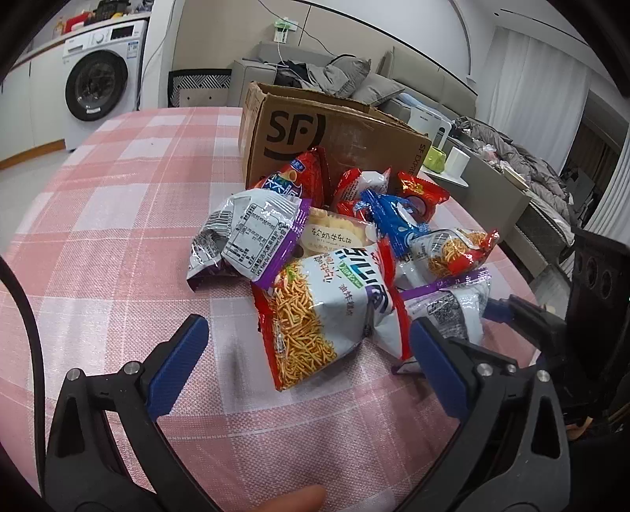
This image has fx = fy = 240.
**Question:** Between the spot at pixel (415, 160) and the spot at pixel (376, 225), which is further from where the shot was taken? Return JSON.
**Answer:** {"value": "spot at pixel (415, 160)"}

**Question:** Between the spot at pixel (496, 189) and the spot at pixel (313, 80), which is further from where the shot was taken? Return JSON.
**Answer:** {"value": "spot at pixel (313, 80)"}

**Question:** Between the spot at pixel (204, 271) and the spot at pixel (212, 125), which is further from where the shot was taken? Return JSON.
**Answer:** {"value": "spot at pixel (212, 125)"}

**Question:** Depth reading at the spot at pixel (446, 236) in cm? Return JSON.
**Answer:** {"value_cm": 18.1}

**Question:** Not the pixel distance, the real one: how far is the spot at pixel (376, 225) from the spot at pixel (204, 271) in cm? Return JSON.
**Answer:** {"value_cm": 18.4}

